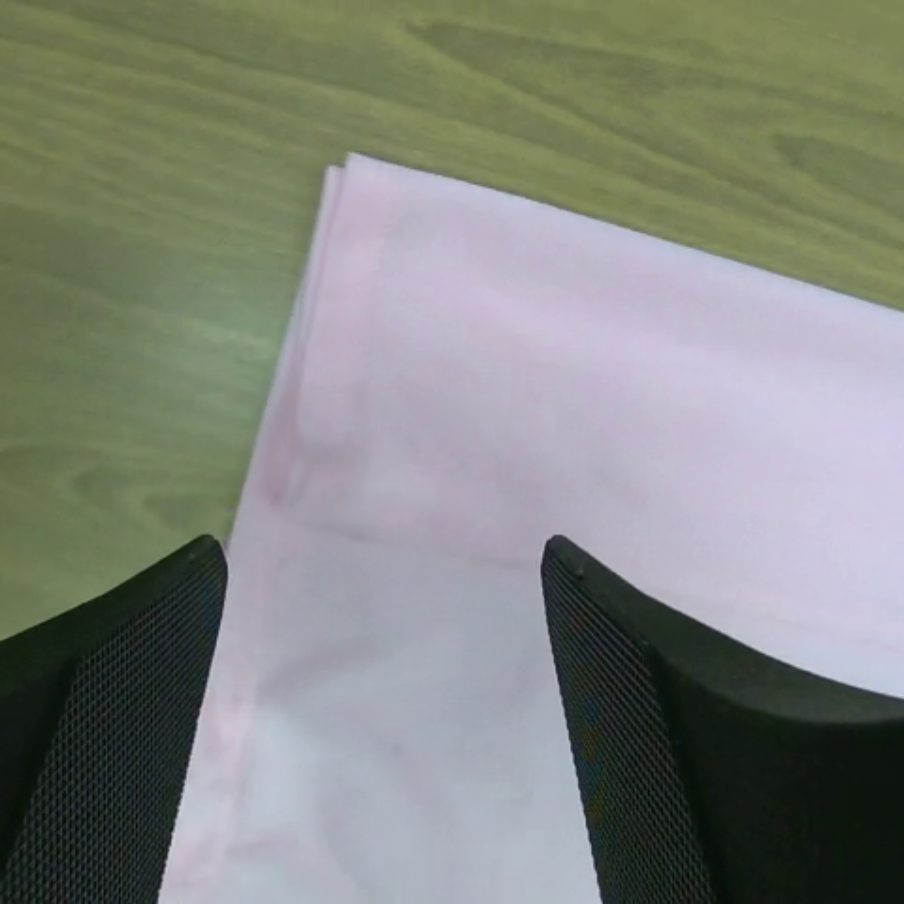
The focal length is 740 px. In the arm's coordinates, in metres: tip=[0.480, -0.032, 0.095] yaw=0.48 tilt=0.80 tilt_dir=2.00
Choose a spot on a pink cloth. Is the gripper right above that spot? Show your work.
Pink cloth: pixel (511, 371)
Spot straight below the gripper: (376, 499)
Offset right in the image ≈ 0.044 m
Offset up in the image ≈ 0.040 m
Image right, in the arm's axes = (cos(yaw), sin(yaw)) = (cos(0.48), sin(0.48)) = (0.887, 0.462)
Image up, in the arm's axes = (-sin(yaw), cos(yaw)) = (-0.462, 0.887)
Move = offset right · image right + offset up · image up = 0.044 · (0.887, 0.462) + 0.040 · (-0.462, 0.887) = (0.021, 0.056) m
New position = tip + move = (0.480, -0.032) + (0.021, 0.056) = (0.501, 0.024) m
Length of the move = √(0.021² + 0.056²) = 0.060 m
Lined up (within 0.02 m)? 0.060 ≥ 0.02, so no
